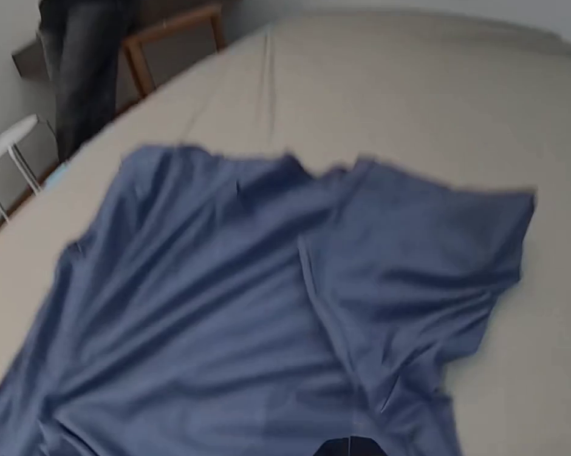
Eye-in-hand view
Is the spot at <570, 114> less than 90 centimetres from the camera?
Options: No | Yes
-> Yes
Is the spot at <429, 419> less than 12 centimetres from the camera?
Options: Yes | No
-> No
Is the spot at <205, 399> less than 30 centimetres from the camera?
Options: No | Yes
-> Yes
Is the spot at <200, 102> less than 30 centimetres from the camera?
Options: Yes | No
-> No
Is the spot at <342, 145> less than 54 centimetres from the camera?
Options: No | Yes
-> Yes
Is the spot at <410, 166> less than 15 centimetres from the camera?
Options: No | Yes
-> No
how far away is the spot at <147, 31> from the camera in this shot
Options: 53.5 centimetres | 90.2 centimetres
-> 90.2 centimetres
